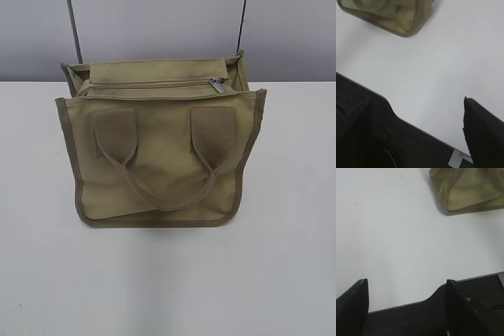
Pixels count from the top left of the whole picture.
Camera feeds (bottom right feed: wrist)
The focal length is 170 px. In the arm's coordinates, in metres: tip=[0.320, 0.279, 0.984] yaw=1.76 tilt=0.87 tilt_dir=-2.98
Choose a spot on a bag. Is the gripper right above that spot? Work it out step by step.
Bag: pixel (469, 196)
Where the gripper would land: (400, 321)
Offset right in the picture: about 0.147 m
Offset up in the picture: about 0.252 m
Picture right, in the arm's axes = (cos(yaw), sin(yaw)) = (cos(1.76), sin(1.76)) = (-0.188, 0.982)
Picture up, in the arm's axes = (-sin(yaw), cos(yaw)) = (-0.982, -0.188)
Move = offset right * picture right + offset up * picture up = 0.147 * (-0.188, 0.982) + 0.252 * (-0.982, -0.188) = (-0.275, 0.097) m
New position = tip + move = (0.320, 0.279) + (-0.275, 0.097) = (0.045, 0.376) m
Distance to move = sqrt((-0.275)^2 + 0.097^2) = 0.292 m
Lined up (within 0.02 m)? 0.292 >= 0.02, so no
